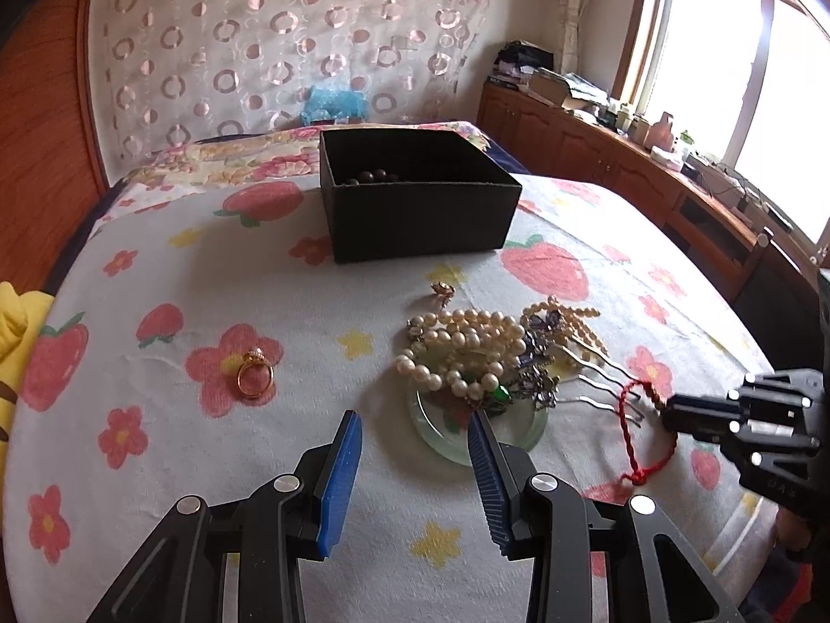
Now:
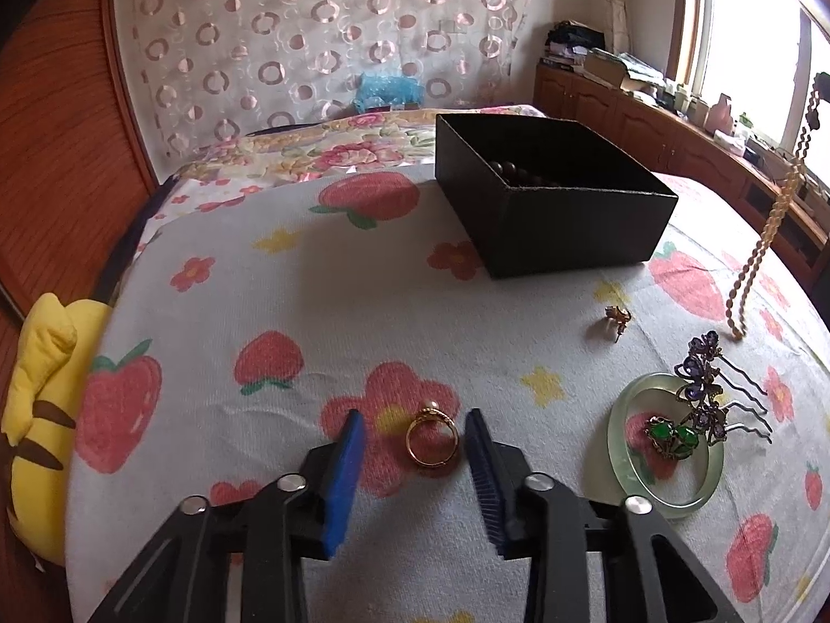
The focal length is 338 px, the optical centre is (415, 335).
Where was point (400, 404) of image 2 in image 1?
[240, 352]
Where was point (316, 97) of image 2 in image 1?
[266, 108]
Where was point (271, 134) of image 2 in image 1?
[218, 142]
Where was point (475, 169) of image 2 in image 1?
[327, 176]
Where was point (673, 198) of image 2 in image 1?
[514, 188]
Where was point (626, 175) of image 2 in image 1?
[479, 173]
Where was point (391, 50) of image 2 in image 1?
[342, 64]
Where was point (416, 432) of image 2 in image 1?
[245, 372]
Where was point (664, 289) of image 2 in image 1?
[512, 272]
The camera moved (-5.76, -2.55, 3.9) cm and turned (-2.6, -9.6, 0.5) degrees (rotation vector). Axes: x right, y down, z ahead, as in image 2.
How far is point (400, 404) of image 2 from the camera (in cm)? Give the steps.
Same point in image 1: (240, 352)
Lens distortion: too large to triangulate
Depth by eye: about 13.5 cm
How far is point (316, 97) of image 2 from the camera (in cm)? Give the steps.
Same point in image 1: (266, 108)
Lens distortion: too large to triangulate
Depth by eye: about 150.1 cm
